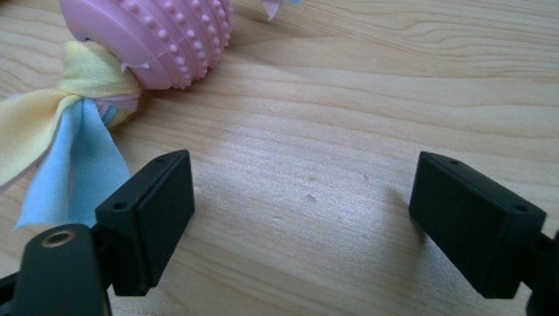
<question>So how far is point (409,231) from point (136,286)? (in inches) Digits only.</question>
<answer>3.3</answer>
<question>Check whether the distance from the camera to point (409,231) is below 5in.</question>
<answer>yes</answer>
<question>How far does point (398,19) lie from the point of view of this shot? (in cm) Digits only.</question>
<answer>14.8</answer>
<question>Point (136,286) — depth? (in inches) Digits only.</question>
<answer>2.4</answer>
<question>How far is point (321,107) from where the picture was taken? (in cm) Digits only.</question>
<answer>12.2</answer>
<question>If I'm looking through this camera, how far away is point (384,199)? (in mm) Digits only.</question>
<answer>104</answer>
